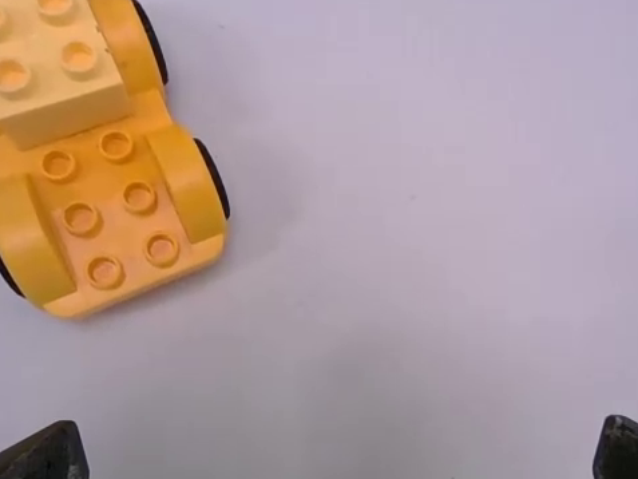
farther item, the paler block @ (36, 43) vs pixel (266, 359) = pixel (266, 359)
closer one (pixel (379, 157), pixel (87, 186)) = pixel (87, 186)
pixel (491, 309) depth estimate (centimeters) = 18.6
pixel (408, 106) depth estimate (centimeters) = 19.8
